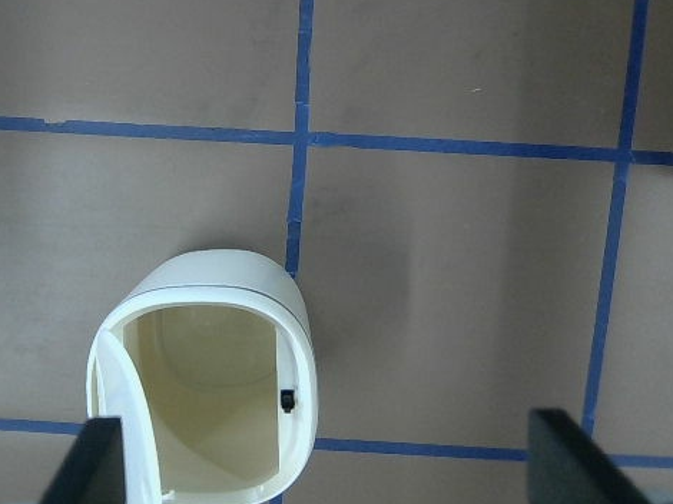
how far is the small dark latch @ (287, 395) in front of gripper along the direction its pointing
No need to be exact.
About 20 cm along the axis.
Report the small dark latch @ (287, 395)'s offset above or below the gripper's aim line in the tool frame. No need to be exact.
Move the gripper 8 cm down.
